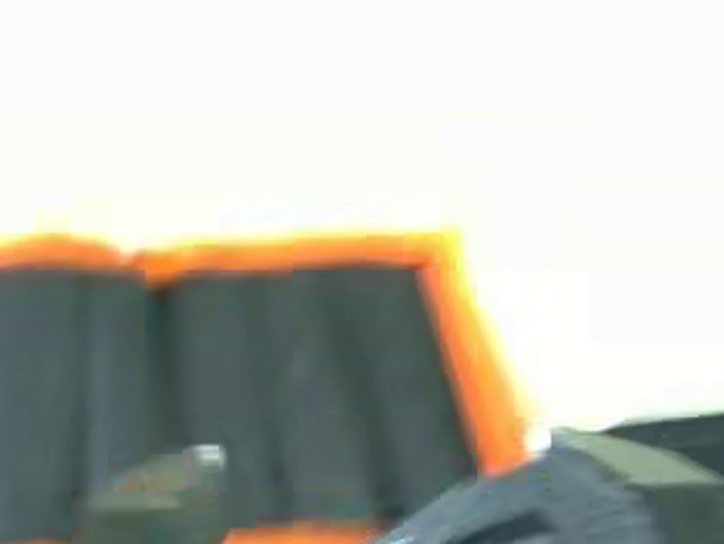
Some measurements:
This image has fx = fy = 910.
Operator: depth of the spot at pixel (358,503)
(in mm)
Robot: ~133 mm
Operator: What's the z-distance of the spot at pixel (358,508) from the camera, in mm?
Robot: ~132 mm
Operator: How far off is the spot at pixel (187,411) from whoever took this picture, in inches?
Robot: ~5.5 in
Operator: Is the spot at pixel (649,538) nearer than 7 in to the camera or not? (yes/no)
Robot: yes
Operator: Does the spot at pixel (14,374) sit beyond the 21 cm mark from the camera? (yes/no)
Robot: no
